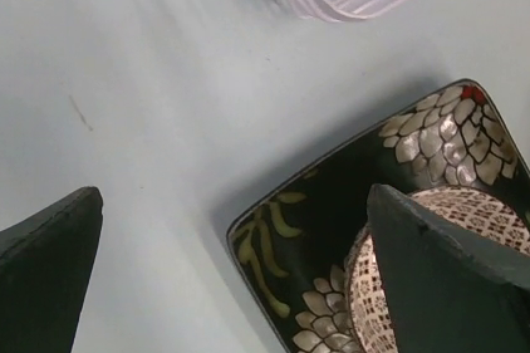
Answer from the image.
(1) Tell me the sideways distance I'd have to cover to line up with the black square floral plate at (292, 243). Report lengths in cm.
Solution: 3.6 right
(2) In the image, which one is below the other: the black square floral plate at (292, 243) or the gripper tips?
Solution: the black square floral plate at (292, 243)
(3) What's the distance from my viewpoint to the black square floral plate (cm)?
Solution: 31.4
